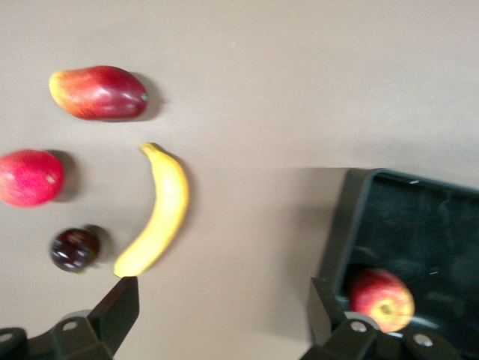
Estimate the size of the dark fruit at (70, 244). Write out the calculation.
Physical size ~ 5.6 cm
Opposite edges: (60, 234), (90, 264)
Apparent size = sqrt((90 - 60)**2 + (264 - 234)**2) = 42 px
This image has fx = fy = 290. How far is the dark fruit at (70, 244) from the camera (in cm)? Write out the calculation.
Distance from the camera = focal length * physical size / apparent size = 290 * 5.6 / 42 = 38.7 cm
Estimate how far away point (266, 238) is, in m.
0.406
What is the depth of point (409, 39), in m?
0.352
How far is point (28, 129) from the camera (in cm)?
40.5
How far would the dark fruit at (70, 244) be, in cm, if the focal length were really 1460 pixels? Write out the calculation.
Distance from the camera = focal length * physical size / apparent size = 1460 * 5.6 / 42 = 194.7 cm
